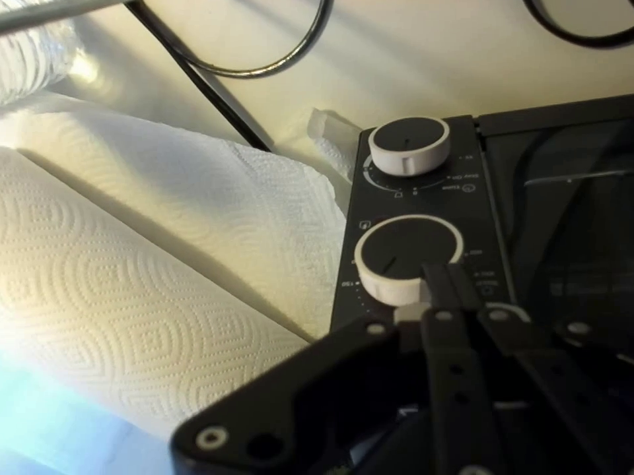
Q1. Is the paper towel roll @ (104,284) further back in the scene than the top dial @ (404,248)?
A1. yep

Q2. How far is point (197,373) from where the picture was taken (mm)? Digits only.
A2. 337

Q3. Quick one: point (572,384) or point (164,384), which is farther out from the camera?
A3. point (164,384)

Q4. Checking: how far is point (275,419) from my camera right now (mm)? Digits only.
A4. 91

Q5. is point (228,109) closer than 200 mm to the camera
A5. nope

Q6. How far does the camera sit from point (57,183) (mm)? Digits only.
A6. 366

